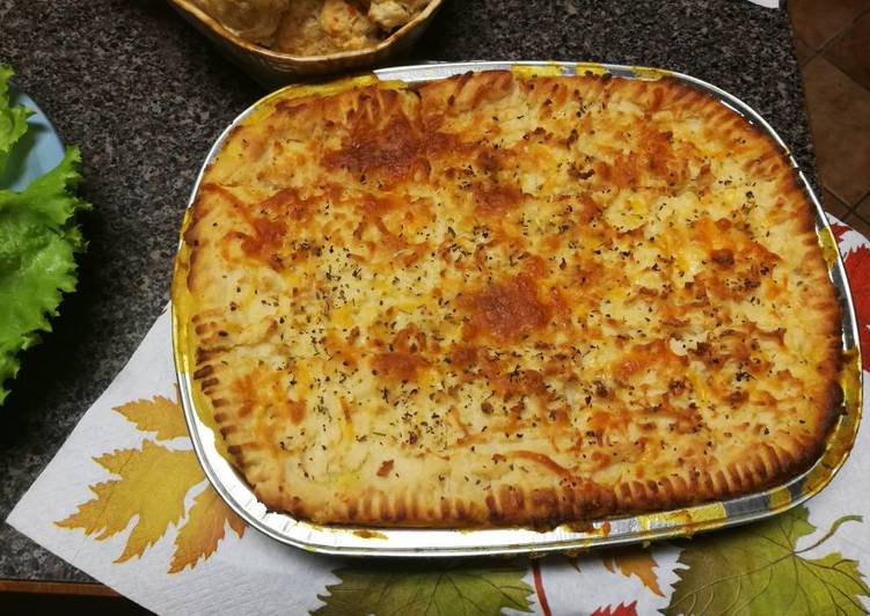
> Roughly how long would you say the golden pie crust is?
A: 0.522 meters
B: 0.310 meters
B
